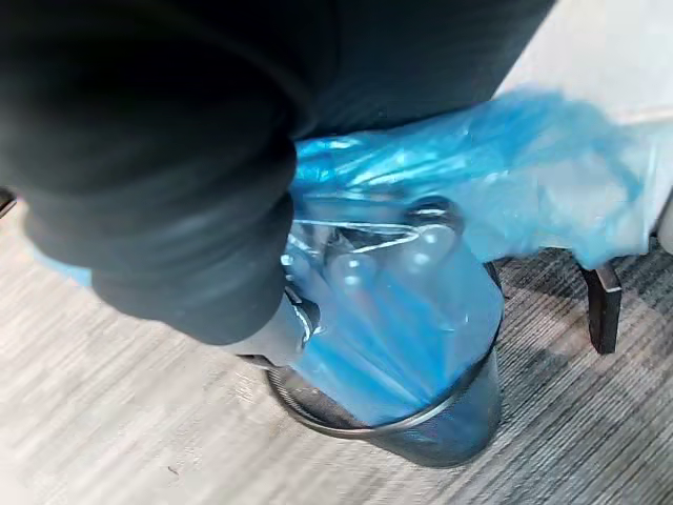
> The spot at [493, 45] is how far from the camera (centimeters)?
~6.7 centimeters.
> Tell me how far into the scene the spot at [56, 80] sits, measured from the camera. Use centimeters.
~3.5 centimeters.
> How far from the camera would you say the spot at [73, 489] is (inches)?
~23.8 inches.
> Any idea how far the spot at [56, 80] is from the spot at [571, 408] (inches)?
~18.6 inches.
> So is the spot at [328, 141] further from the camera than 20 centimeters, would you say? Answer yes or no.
No.
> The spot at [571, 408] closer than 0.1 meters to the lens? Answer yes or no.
No.
